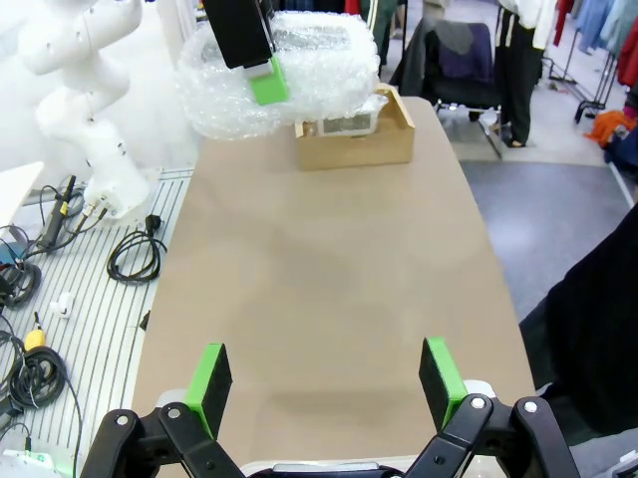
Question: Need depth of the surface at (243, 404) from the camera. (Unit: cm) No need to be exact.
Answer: approximately 46 centimetres

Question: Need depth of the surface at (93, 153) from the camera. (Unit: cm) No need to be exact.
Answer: approximately 74 centimetres

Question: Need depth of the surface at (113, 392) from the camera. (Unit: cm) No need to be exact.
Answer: approximately 60 centimetres

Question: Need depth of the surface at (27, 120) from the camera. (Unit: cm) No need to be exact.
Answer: approximately 165 centimetres

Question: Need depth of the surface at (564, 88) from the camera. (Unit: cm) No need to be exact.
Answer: approximately 288 centimetres

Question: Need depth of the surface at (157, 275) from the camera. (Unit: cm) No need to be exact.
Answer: approximately 77 centimetres

